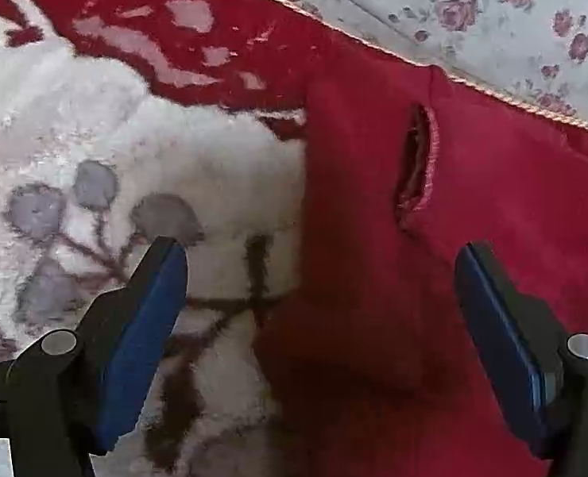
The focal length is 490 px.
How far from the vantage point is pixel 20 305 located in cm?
14.6

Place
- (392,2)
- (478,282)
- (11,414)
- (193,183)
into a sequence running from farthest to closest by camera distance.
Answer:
1. (392,2)
2. (193,183)
3. (478,282)
4. (11,414)

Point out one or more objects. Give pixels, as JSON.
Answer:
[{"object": "small dark red garment", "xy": [404, 390]}]

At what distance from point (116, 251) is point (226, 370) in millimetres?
56

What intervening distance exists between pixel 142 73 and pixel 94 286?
0.100m

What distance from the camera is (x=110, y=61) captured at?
0.197 metres

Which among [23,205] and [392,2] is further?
[392,2]

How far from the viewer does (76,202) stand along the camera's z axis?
0.169 m

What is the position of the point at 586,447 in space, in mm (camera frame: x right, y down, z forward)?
(41, 33, 57)

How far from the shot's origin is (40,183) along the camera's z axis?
0.161 m

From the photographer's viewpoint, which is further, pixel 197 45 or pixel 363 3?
pixel 363 3

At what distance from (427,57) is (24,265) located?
284 mm

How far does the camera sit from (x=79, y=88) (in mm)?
186

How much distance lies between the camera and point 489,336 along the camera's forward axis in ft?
0.304

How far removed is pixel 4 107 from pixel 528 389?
21.7cm

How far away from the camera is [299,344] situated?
15.7cm

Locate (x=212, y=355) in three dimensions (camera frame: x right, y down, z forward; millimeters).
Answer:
(-27, 40, 162)

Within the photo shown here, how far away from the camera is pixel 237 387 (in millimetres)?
159
